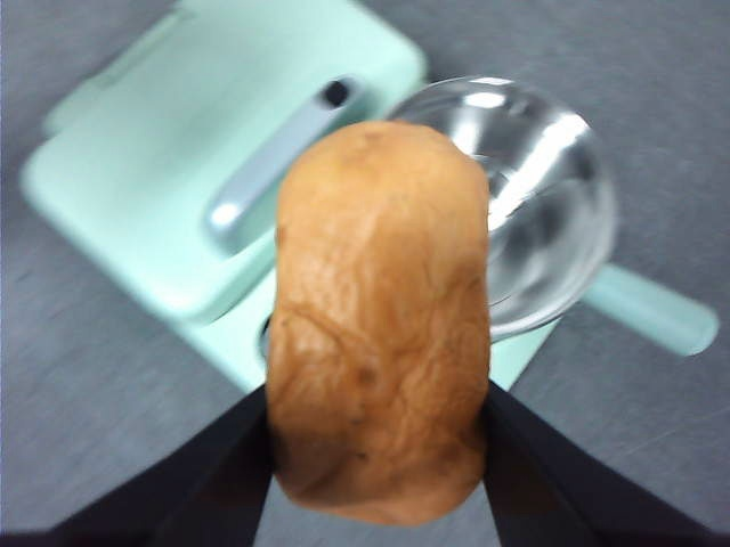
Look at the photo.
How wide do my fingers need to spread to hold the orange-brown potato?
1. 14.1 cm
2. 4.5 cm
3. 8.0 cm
2
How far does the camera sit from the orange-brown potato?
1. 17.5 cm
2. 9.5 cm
2
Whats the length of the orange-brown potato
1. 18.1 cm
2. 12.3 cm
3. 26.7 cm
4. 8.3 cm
4
